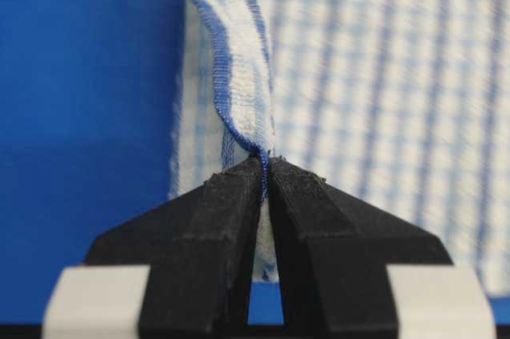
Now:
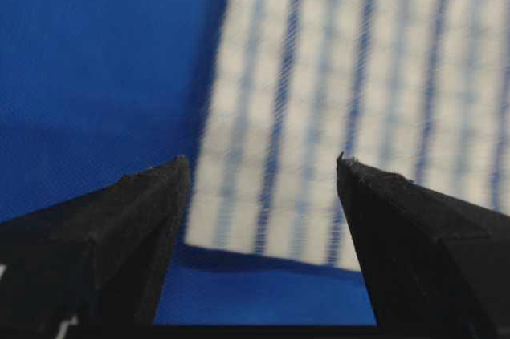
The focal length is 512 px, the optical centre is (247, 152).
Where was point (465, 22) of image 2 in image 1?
[461, 95]
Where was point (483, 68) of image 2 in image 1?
[480, 130]
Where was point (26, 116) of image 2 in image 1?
[129, 197]
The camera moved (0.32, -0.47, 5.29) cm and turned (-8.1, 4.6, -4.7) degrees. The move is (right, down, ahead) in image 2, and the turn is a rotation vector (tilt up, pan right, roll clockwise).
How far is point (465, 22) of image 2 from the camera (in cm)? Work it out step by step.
Match in image 1: (461, 95)
Lens distortion: small
With the camera's turn undone = (461, 95) rotated by (8.1, -4.6, 4.7) degrees = (425, 39)
Shift in x = 425 - 465 = -40 px
Pixels from centre = 425 - 247 = 178 px
Depth = (focal length * move right - pixels from centre * move ahead) / shift = (512 * 0.32 - 178 * 5.29) / (-40) = (163.84 - 941.62) / (-40) = -777.78 / (-40) = 19.4 cm
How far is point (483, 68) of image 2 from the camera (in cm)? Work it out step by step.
Match in image 1: (480, 130)
Lens distortion: small
With the camera's turn undone = (480, 130) rotated by (8.1, -4.6, 4.7) degrees = (439, 76)
Shift in x = 439 - 483 = -44 px
Pixels from centre = 439 - 247 = 192 px
Depth = (focal length * move right - pixels from centre * move ahead) / shift = (512 * 0.32 - 192 * 5.29) / (-44) = (163.84 - 1015.68) / (-44) = -851.84 / (-44) = 19.4 cm
